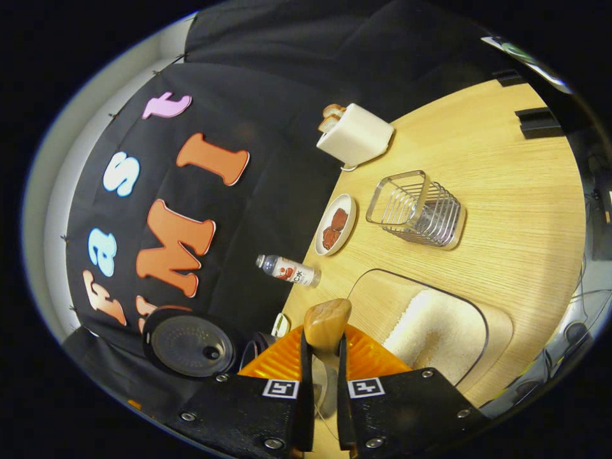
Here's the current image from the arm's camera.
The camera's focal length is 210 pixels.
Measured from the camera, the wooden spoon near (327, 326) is 4 in away.
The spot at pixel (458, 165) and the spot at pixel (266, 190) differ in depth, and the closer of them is the spot at pixel (458, 165).
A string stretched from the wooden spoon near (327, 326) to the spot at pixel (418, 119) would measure 22 in.
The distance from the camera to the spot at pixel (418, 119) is 16 in.
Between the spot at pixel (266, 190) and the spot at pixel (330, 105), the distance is 17 in.
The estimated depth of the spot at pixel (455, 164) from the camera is 10 in.
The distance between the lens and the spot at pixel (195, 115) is 26 in.
